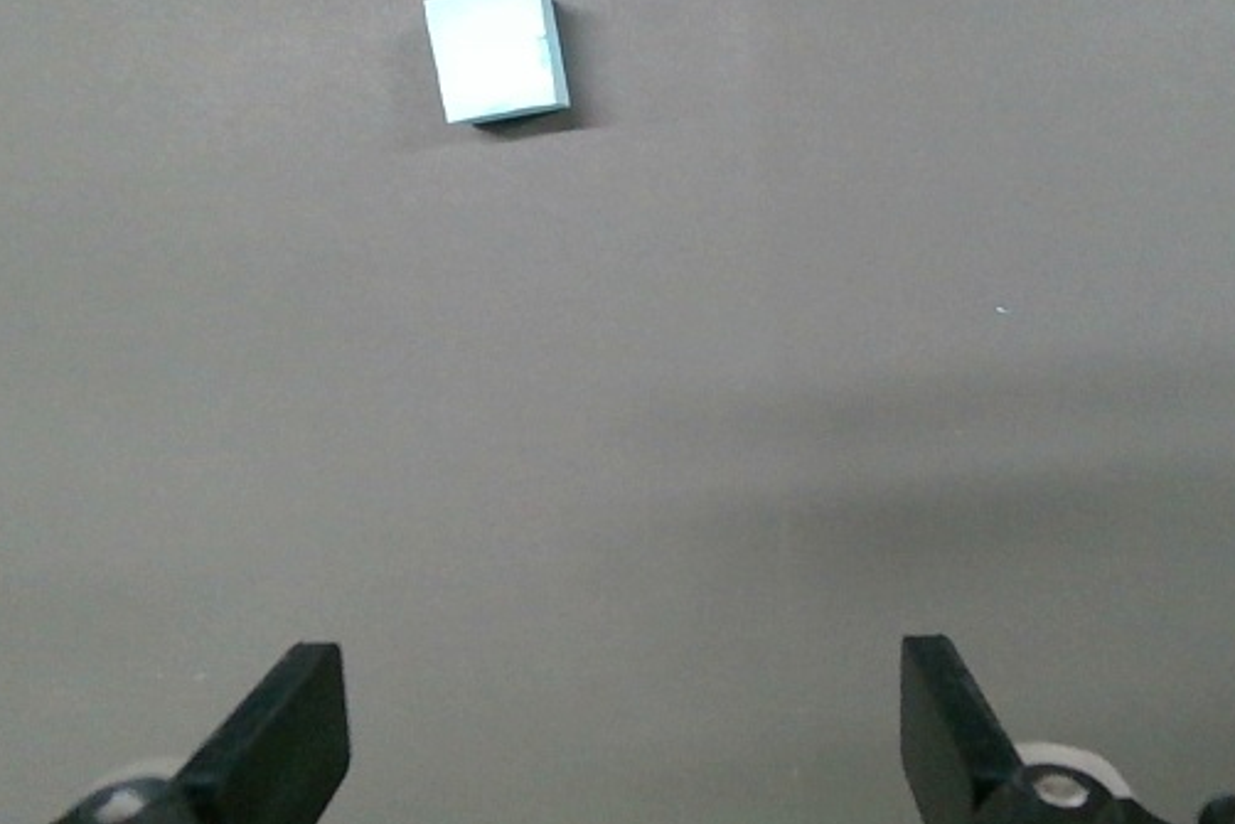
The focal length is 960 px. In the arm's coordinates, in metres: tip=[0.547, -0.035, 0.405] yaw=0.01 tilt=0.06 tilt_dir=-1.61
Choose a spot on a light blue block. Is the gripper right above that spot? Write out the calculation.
Light blue block: at (495, 55)
Where the gripper would land: (672, 342)
Offset right in the picture ≈ -0.086 m
Offset up in the picture ≈ 0.159 m
Picture right, in the arm's axes = (cos(yaw), sin(yaw)) = (cos(0.01), sin(0.01)) = (1.000, 0.010)
Picture up, in the arm's axes = (-sin(yaw), cos(yaw)) = (-0.010, 1.000)
Move = offset right * picture right + offset up * picture up = -0.086 * (1.000, 0.010) + 0.159 * (-0.010, 1.000) = (-0.088, 0.158) m
Target = tip + move = (0.547, -0.035) + (-0.088, 0.158) = (0.459, 0.123) m
Distance to move = sqrt((-0.088)^2 + 0.158^2) = 0.181 m
Lined up (within 0.02 m)? 0.181 >= 0.02, so no
